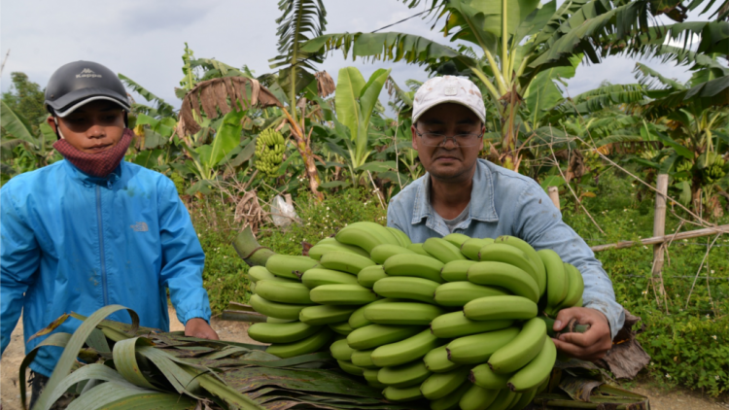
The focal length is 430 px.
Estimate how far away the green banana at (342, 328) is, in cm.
126.5
